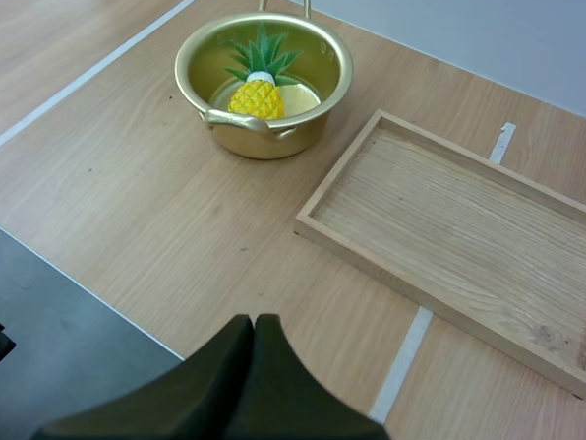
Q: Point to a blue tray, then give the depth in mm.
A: Not in frame
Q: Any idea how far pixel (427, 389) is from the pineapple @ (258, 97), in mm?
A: 288 mm
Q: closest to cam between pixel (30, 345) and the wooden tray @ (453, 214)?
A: The wooden tray @ (453, 214)
